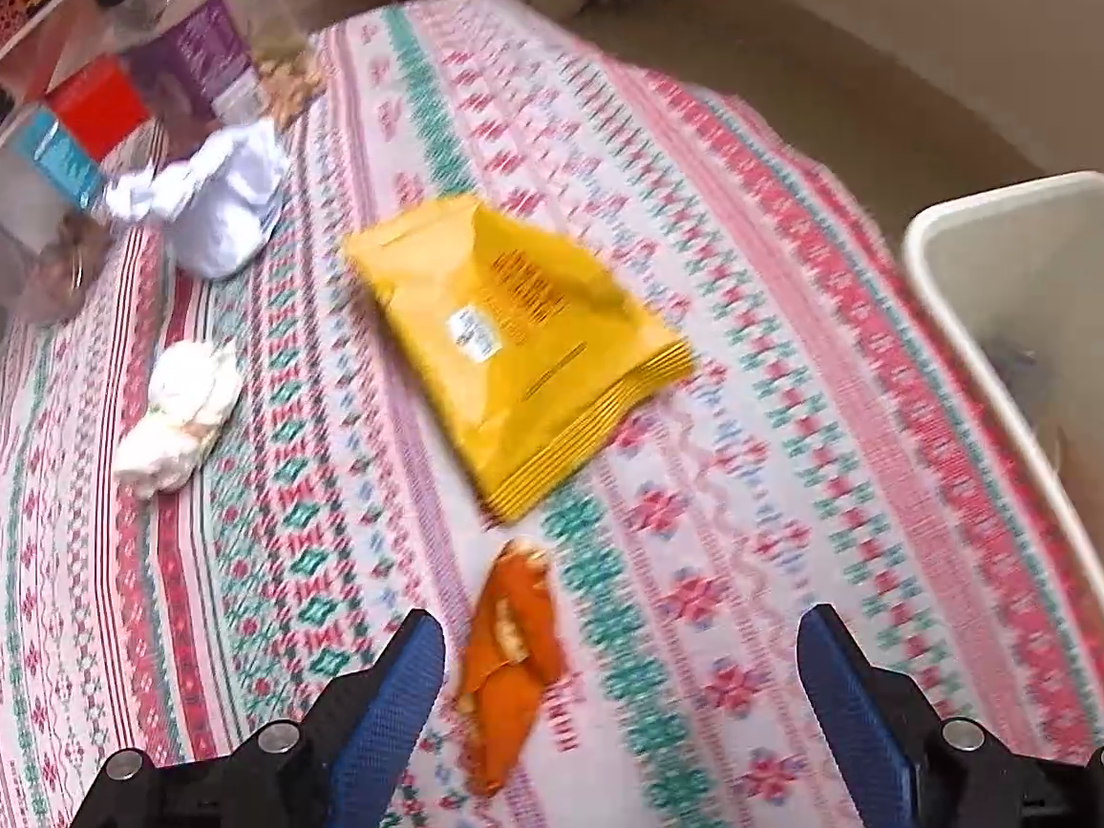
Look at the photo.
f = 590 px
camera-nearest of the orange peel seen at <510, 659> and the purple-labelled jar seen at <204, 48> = orange peel
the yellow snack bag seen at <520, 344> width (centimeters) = 7.3
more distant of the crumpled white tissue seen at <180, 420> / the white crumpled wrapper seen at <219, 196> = white crumpled wrapper
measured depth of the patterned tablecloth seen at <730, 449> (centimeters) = 18.6
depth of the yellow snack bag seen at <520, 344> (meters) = 0.193
